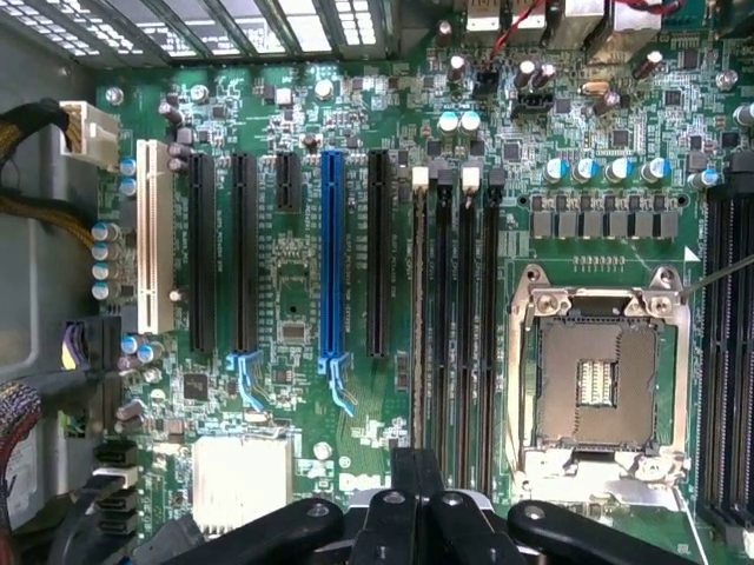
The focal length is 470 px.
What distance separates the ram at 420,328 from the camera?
20.7 centimetres
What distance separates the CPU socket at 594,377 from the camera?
20.2 centimetres
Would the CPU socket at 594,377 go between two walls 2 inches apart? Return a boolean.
false
